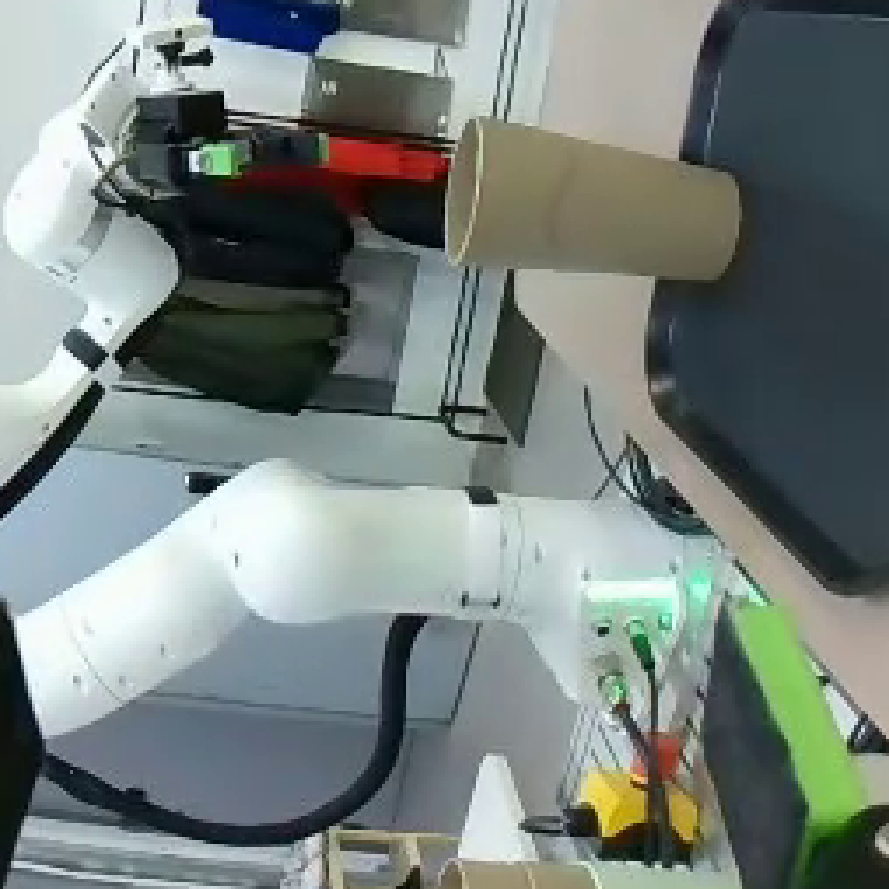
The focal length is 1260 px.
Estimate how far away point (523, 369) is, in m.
4.39
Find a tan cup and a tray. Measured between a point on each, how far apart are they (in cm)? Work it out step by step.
Tan cup: at (533, 201), depth: about 66.8 cm
Tray: at (862, 106), depth: about 56.6 cm
Gap across the image: about 15.2 cm
Depth gap = 66.8 - 56.6 = 10.2 cm
Total distance = sqrt(gap across the image^2 + depth gap^2) = sqrt(15.2^2 + 10.2^2) = 18.3 cm
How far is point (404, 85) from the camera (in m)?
4.37
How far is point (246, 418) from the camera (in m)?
4.40
